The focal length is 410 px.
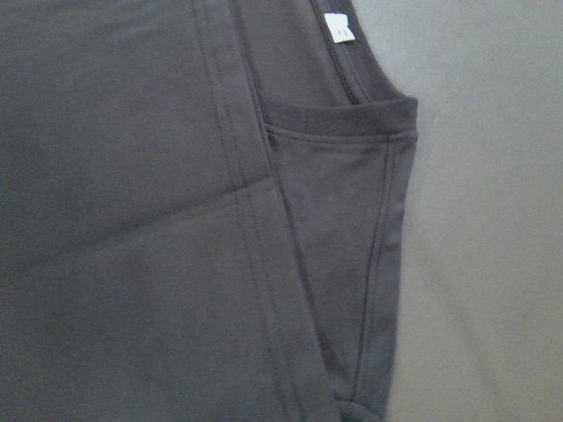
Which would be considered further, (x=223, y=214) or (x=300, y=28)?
(x=300, y=28)

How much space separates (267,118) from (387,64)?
7.1 centimetres

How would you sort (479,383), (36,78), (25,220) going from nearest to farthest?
1. (479,383)
2. (25,220)
3. (36,78)

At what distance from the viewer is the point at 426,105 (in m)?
0.212

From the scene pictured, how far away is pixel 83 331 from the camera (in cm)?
20.0

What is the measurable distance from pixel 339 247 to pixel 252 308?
5.0cm

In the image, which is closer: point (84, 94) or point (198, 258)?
point (198, 258)

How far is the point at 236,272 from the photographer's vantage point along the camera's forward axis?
19.8cm

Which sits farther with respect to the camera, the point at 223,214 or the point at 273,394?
the point at 223,214

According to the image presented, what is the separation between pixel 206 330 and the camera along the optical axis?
0.631 feet

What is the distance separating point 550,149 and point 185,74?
7.64 inches

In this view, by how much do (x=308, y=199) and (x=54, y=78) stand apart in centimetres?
16.5

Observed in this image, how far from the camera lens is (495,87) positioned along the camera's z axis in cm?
21.1

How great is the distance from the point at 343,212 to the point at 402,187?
0.104ft

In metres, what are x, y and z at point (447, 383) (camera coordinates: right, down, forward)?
(0.072, 0.076, 0.178)

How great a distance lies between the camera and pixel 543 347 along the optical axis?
17.8 centimetres

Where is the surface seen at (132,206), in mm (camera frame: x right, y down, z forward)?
(-78, -2, 211)

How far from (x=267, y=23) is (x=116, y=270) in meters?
0.159

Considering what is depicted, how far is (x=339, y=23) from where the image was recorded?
22.6 cm

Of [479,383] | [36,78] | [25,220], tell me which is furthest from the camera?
[36,78]

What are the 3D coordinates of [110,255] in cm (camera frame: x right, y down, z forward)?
(-8.7, 2.3, 20.6)

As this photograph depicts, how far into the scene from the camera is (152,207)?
21.0cm

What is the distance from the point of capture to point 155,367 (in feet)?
0.630
